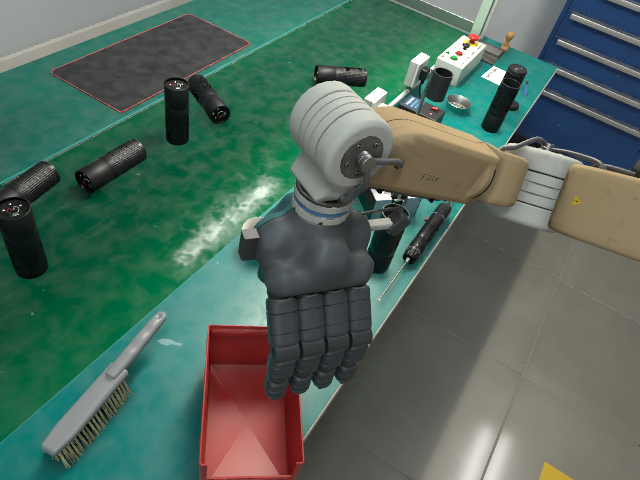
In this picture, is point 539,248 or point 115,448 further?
point 539,248

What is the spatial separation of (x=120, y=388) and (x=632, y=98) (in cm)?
263.3

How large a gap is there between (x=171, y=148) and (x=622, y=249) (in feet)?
3.657

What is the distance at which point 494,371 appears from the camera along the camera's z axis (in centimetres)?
200.1

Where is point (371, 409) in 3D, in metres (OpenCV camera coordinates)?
(0.175, 0.575, 1.806)

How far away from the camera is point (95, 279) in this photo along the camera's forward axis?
1071 mm

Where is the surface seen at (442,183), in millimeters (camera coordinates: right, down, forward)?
(130, -60, 566)

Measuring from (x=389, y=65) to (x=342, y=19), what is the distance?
35.1cm

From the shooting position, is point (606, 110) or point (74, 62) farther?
point (606, 110)

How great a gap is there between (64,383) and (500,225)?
2156mm

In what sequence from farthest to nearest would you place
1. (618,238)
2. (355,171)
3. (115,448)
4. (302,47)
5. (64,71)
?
1. (302,47)
2. (64,71)
3. (115,448)
4. (618,238)
5. (355,171)

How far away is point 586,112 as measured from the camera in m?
2.677

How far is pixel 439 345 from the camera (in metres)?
2.038

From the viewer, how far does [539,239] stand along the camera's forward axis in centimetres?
257.2

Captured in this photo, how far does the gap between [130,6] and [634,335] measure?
3.178 metres

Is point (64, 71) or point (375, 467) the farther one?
point (375, 467)

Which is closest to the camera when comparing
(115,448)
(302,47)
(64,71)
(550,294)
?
(115,448)

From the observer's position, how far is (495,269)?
7.794 ft

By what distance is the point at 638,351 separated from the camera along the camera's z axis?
219.6 cm

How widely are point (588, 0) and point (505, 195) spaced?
7.639ft

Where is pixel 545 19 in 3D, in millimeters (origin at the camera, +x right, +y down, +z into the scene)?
(1268, -1240, 2995)

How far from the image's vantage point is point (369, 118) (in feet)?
1.428

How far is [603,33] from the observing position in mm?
2476
